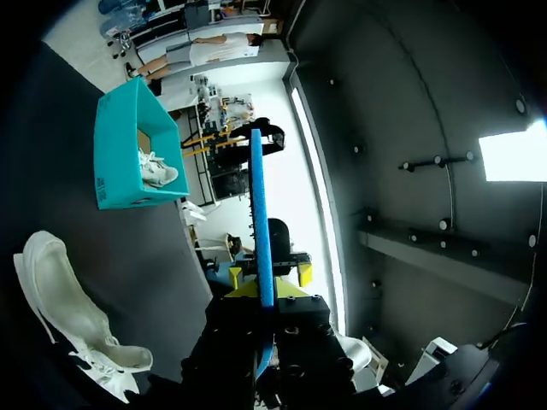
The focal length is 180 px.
Straight-line distance, the spot at [395, 206] to the spot at [396, 197]?
Options: 0.14 meters | 0.03 meters | 0.07 meters

0.14 meters

Quick one: depth of the spot at [120, 196]?
Options: 0.12 meters | 0.27 meters | 0.18 meters

0.27 meters

Estimate depth: the spot at [218, 96].
Options: 24.22 meters | 11.86 meters | 5.81 meters | 2.85 meters

2.85 meters

What is the true 3D distance from the spot at [218, 96] to the spot at [120, 196]?
Options: 3.42 meters | 1.56 meters

3.42 meters

